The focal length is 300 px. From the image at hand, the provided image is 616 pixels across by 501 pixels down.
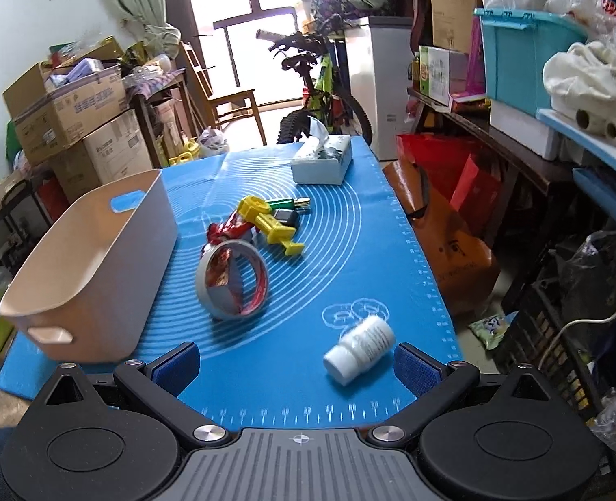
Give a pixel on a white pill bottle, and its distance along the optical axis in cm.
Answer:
(359, 350), 24.9 cm

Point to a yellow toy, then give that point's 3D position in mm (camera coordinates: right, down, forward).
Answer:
[272,228], at (-46, -29, 396)

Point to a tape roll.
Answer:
[232,285]

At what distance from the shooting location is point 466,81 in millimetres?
777

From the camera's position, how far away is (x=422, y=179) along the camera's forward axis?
0.79 m

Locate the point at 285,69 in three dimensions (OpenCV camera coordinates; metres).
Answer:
(-0.075, -0.643, 0.939)

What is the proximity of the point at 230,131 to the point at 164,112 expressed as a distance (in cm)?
88.9

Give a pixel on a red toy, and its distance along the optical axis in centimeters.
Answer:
(230, 230), 37.6 centimeters

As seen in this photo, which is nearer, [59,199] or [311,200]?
[311,200]

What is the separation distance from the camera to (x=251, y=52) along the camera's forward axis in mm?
2639

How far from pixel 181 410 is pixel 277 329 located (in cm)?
26.0

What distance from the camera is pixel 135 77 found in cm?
112.4

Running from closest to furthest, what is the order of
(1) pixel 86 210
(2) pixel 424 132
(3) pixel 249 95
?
(1) pixel 86 210 < (2) pixel 424 132 < (3) pixel 249 95

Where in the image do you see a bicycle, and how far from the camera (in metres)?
(323,92), 1.104 metres

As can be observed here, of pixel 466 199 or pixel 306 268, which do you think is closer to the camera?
pixel 306 268

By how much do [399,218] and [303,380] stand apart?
0.28 meters

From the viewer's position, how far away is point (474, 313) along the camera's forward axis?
79.6 cm

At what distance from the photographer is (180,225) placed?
1.671 feet

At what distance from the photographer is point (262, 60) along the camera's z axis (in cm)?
271.7

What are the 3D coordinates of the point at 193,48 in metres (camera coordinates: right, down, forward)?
(-0.904, -1.664, 1.945)

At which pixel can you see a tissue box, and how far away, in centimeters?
[323,159], 51.4 centimeters

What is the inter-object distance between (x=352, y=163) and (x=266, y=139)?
5.664 ft

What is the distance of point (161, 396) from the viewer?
6.7cm
